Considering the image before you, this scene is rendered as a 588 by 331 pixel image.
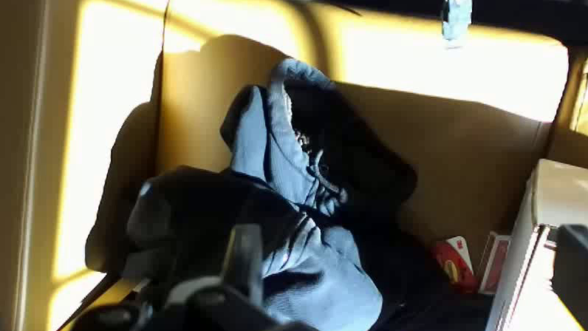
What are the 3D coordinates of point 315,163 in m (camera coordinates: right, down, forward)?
(0.027, -0.002, 0.676)

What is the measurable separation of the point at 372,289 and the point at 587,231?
0.46m

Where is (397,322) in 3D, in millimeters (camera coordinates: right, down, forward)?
(130, 196, 663)

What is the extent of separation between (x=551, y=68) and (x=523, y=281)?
27.4cm

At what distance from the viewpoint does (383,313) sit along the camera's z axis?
632 mm

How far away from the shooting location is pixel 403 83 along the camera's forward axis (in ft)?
2.42

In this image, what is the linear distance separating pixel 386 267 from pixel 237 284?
54.4 cm

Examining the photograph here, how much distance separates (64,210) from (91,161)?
0.253 ft

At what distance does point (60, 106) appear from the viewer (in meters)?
0.69

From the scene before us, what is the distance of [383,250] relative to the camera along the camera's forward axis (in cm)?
66.0

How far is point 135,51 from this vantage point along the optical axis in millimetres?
799

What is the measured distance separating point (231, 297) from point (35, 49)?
2.088ft

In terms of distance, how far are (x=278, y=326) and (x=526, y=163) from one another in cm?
68.0

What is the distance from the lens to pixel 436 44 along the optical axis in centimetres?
72.3

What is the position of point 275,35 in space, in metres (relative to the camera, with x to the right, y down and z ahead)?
(-0.027, -0.187, 0.792)

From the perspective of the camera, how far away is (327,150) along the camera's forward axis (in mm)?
688

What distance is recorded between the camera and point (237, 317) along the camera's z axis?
108 millimetres

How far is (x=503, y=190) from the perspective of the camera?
713mm
